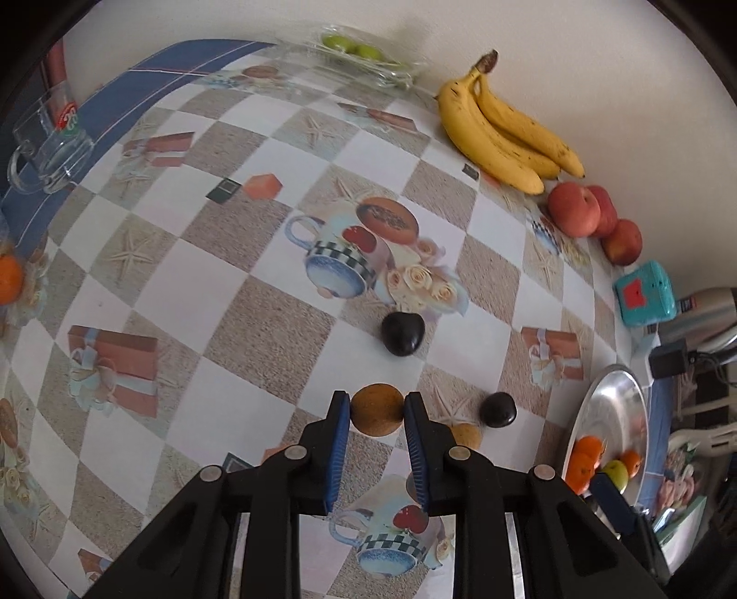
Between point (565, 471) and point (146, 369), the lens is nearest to point (146, 369).
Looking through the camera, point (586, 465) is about 0.17 m away.
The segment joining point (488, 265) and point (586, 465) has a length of 0.20 m.
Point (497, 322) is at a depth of 0.22 m.
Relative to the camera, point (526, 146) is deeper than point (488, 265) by 0.04 m.
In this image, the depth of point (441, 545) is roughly 0.15 m.
